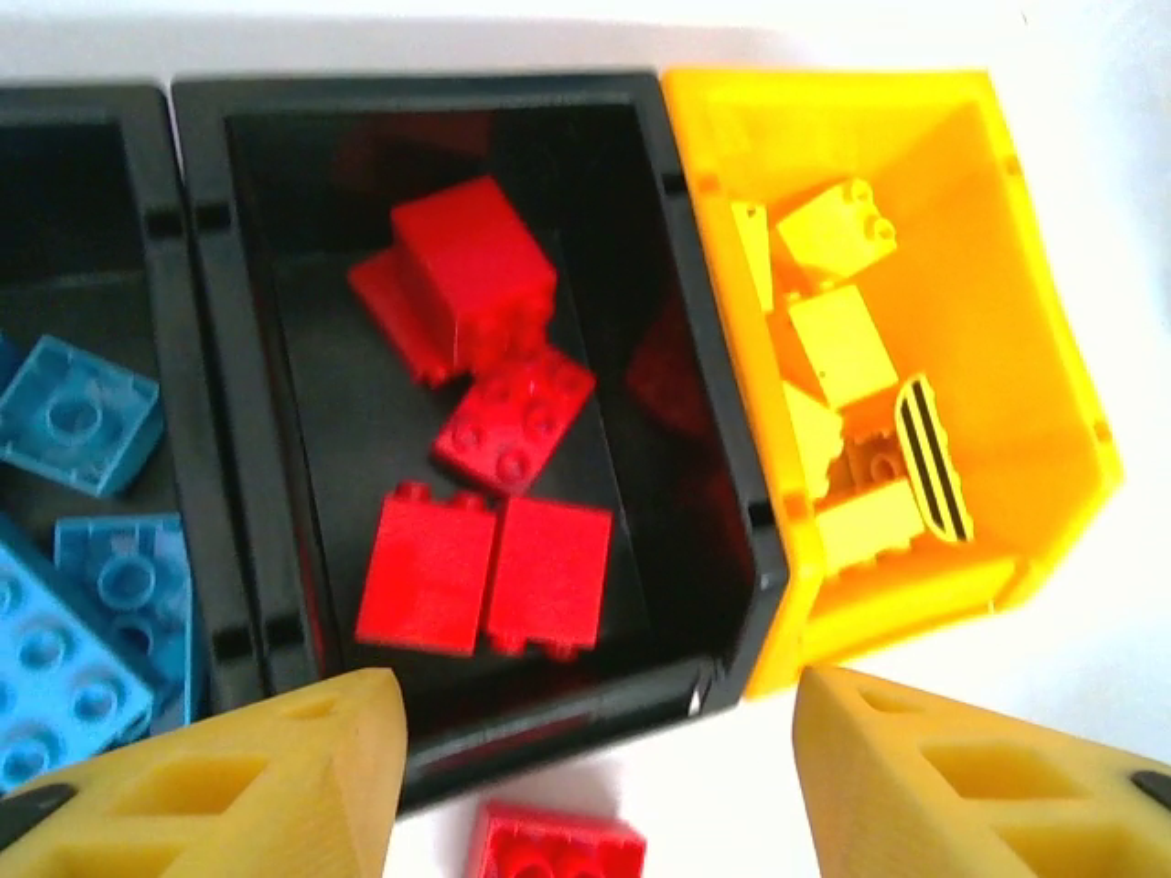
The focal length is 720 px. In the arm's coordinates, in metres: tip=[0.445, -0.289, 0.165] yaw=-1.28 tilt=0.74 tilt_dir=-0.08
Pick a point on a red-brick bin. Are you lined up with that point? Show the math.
Red-brick bin: at (729, 480)
Where the gripper would land if lowered vertically: (471, 657)
Error right in the picture ≈ 0.057 m
Error up in the picture ≈ 0.043 m
Picture right, in the arm's axes = (cos(yaw), sin(yaw)) = (cos(-1.28), sin(-1.28)) = (0.287, -0.958)
Picture up, in the arm's axes = (-sin(yaw), cos(yaw)) = (0.958, 0.287)
Move = error right * picture right + error up * picture up = 0.057 * (0.287, -0.958) + 0.043 * (0.958, 0.287) = (0.058, -0.042) m
Target = tip + move = (0.445, -0.289) + (0.058, -0.042) = (0.503, -0.331) m
Distance to move = sqrt(0.058^2 + (-0.042)^2) = 0.072 m
Lined up (within 0.02 m)? 0.072 >= 0.02, so no
